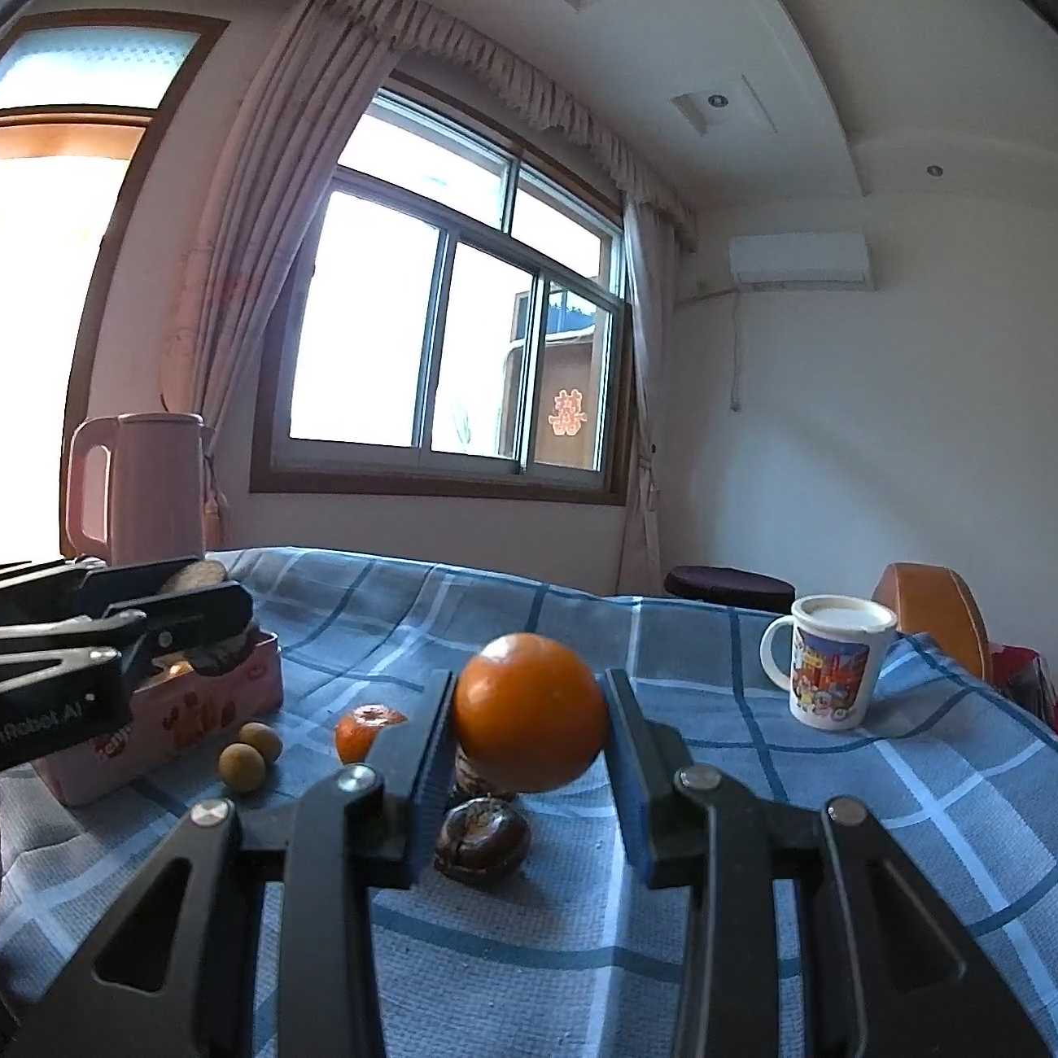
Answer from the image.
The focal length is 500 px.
The large orange at (528, 703) vs the printed mug: smaller in real life is the large orange.
Which way the small orange at (360, 725) moves to reach the pink jug, left or right in the image: left.
Relative to the large orange at (528, 703), the small orange at (360, 725) is on the left in the image.
Pushing the pink jug to the large orange at (528, 703) moves it, in depth from the camera, closer
Along the camera's depth axis, the small orange at (360, 725) relative to the pink jug is closer.
The vertical direction in the picture that takes the large orange at (528, 703) to the pink jug is up.
The way the pink jug must go, vertically in the frame, to land at the small orange at (360, 725) is down.
The side of the image the printed mug must move toward to reach the pink jug is the left.
